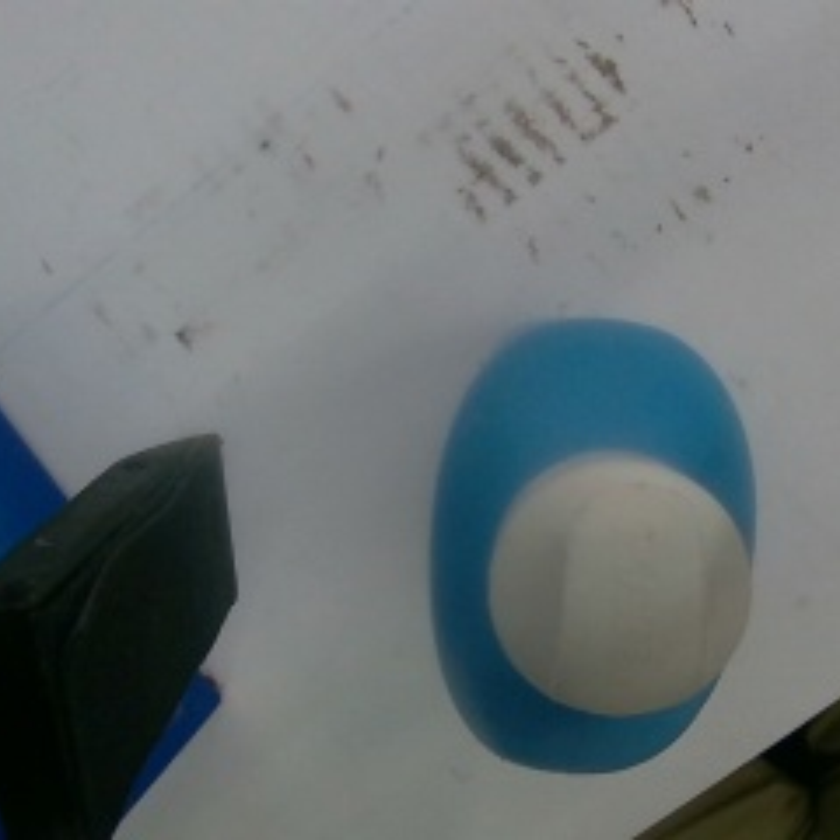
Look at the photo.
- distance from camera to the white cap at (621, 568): 89 millimetres.
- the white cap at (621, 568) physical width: 32 millimetres.
